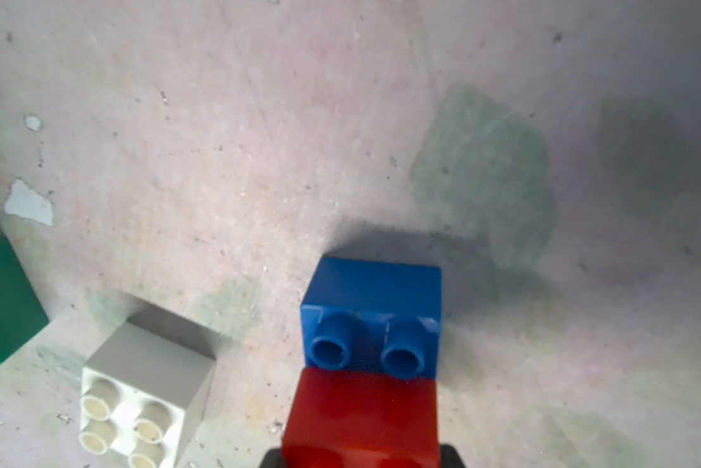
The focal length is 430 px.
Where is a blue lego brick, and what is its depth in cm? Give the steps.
Pixel: (372, 305)
Edges: (301, 312), (440, 324)
Apparent size = sqrt((440 - 301)^2 + (324 - 312)^2) = 140 px
Physical size: about 3.0 cm
Depth = focal length * physical size / apparent size = 430 * 3.0 / 140 = 9.2 cm
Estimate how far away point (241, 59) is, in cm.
9.7
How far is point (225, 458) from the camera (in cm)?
15.9
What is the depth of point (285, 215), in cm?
11.1
